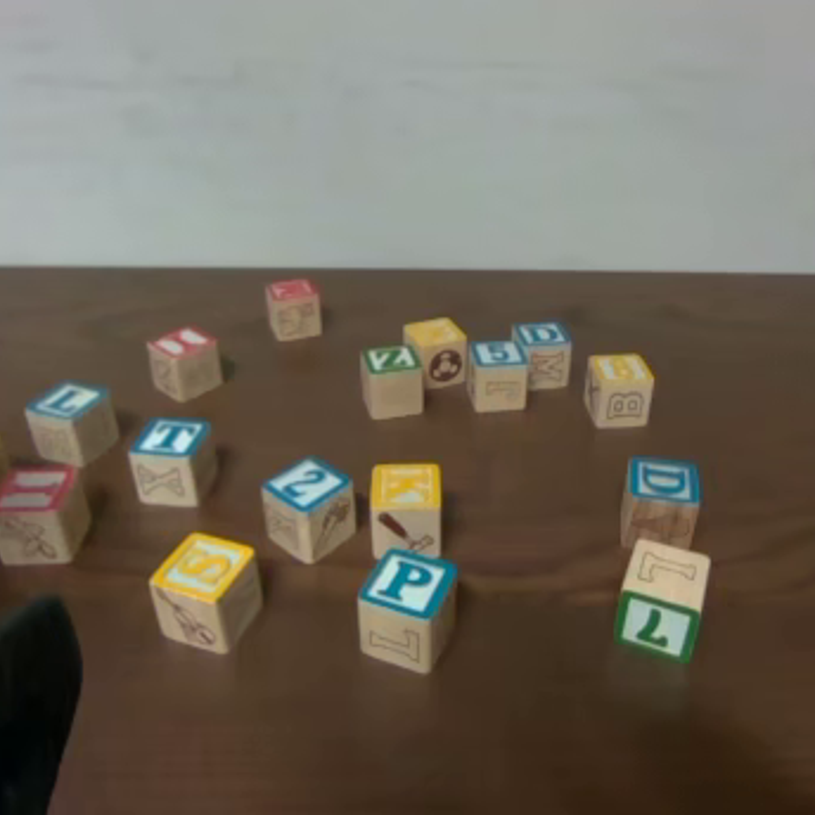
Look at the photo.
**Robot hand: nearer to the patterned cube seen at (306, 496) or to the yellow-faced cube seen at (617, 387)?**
patterned cube

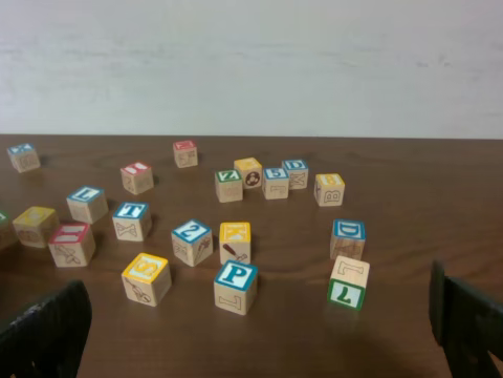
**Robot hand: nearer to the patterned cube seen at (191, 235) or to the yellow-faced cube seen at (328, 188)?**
patterned cube

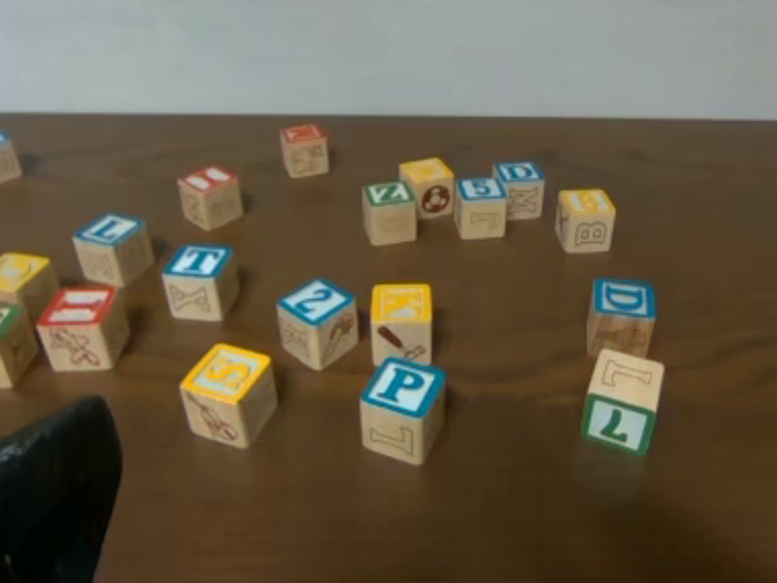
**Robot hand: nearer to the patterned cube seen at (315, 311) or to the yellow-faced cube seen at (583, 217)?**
patterned cube

